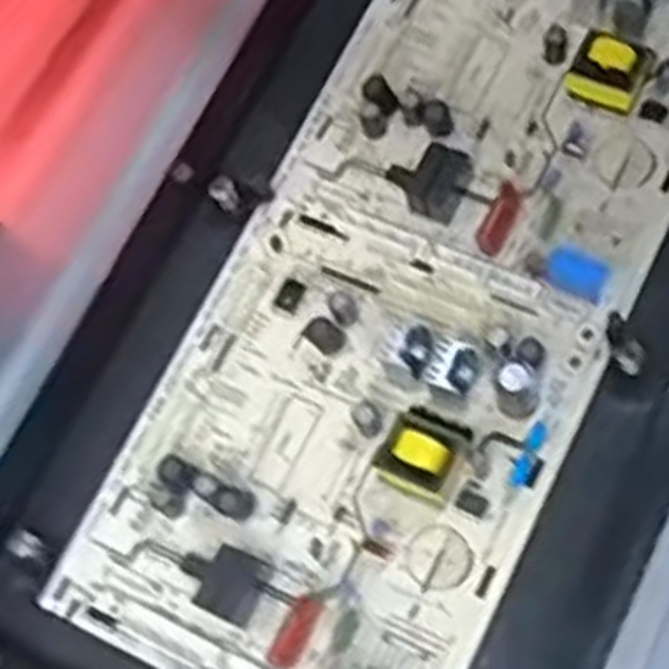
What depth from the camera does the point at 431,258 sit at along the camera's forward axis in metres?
0.370

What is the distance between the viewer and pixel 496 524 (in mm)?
338

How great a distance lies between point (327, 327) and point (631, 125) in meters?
0.124

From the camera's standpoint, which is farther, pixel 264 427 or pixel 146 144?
pixel 146 144

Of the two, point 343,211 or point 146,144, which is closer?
point 343,211

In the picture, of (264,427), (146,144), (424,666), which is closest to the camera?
(424,666)

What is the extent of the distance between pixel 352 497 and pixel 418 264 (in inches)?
3.17

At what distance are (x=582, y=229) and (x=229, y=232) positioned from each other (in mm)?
119

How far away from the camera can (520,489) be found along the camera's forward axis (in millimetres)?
340

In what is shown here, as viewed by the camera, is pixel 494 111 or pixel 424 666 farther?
pixel 494 111

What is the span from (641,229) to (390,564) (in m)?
0.135

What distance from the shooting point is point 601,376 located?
0.348 m

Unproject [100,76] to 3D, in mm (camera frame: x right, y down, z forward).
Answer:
(-83, -92, 409)

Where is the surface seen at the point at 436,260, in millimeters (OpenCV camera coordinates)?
(34, -24, 369)

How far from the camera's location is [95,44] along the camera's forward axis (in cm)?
40.2

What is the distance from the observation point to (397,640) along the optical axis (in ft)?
1.091

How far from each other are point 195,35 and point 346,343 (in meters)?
0.144

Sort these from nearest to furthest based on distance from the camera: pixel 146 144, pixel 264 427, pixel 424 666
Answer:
pixel 424 666
pixel 264 427
pixel 146 144

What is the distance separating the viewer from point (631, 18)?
0.374 meters

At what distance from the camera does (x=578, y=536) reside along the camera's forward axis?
0.336m

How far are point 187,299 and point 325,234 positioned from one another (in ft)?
0.171

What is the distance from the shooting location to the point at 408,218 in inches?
14.85

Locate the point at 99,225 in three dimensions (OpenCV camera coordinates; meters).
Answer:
(-0.086, -0.040, 0.421)
